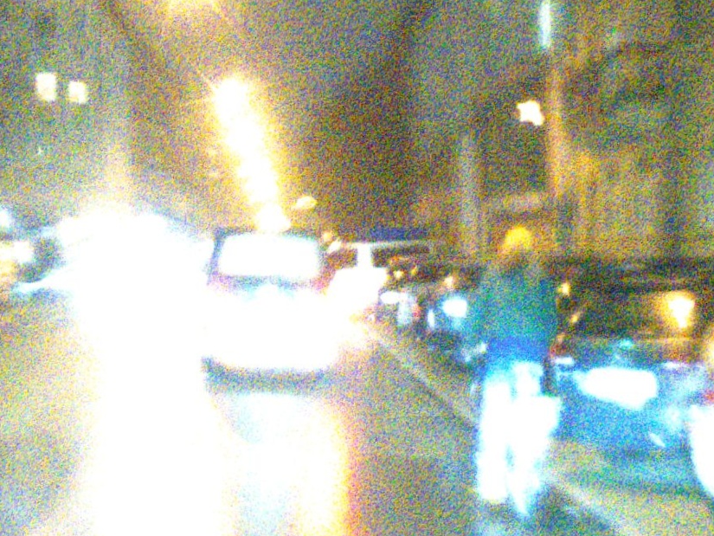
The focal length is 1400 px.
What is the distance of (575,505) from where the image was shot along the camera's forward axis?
30.2ft

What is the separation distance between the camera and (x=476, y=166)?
66654 millimetres

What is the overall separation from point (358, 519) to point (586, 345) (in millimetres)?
2383

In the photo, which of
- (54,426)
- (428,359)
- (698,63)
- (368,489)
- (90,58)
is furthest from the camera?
(90,58)

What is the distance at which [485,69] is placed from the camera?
62.2 m

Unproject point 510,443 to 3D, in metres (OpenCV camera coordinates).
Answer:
(0.97, 1.06, 8.92)

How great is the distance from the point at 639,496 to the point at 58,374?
1043cm

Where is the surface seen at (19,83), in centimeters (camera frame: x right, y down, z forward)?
(-1851, -965, 7590)

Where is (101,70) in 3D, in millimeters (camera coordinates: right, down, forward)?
(-14272, -10509, 77553)

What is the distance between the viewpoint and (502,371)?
8911 millimetres

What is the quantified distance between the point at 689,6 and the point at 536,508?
22813 mm

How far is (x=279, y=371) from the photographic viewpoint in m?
17.0

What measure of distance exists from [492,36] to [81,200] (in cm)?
2728

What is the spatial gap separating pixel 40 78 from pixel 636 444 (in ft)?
228

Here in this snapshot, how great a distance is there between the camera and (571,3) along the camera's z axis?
44988 mm

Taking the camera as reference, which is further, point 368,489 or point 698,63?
point 698,63

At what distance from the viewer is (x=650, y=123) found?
30541 millimetres

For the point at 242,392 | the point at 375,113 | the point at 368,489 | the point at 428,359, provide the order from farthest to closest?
1. the point at 375,113
2. the point at 428,359
3. the point at 242,392
4. the point at 368,489

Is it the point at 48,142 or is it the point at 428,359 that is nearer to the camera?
the point at 428,359

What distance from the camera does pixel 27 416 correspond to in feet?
43.8

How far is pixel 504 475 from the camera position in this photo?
896 cm

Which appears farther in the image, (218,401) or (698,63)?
(698,63)

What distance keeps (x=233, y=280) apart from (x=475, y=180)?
5042cm
